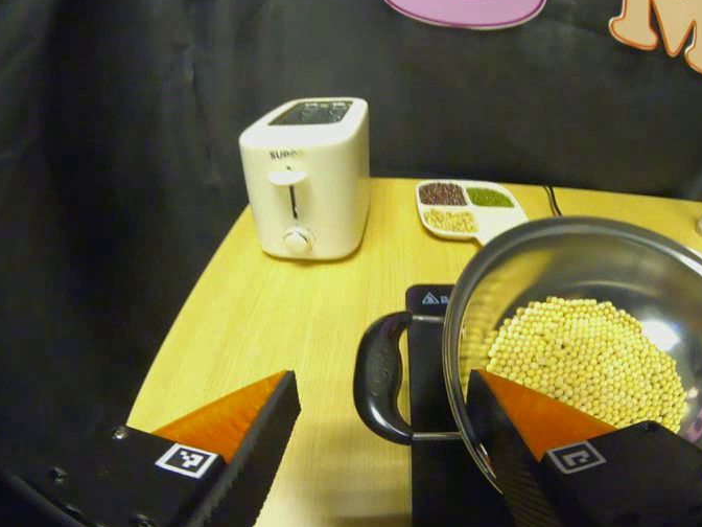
I need to know: is the spot at pixel column 334, row 467 nearer the camera than the spot at pixel column 313, row 8 is? Write 1 for yes and 0 for no. 1
I need to know: is the spot at pixel column 211, row 141 nearer the camera than the spot at pixel column 429, row 368 is? Write 1 for yes and 0 for no. 0
I need to know: is the spot at pixel column 374, row 68 nearer the camera than the spot at pixel column 464, row 144 is? Write 1 for yes and 0 for no. 1
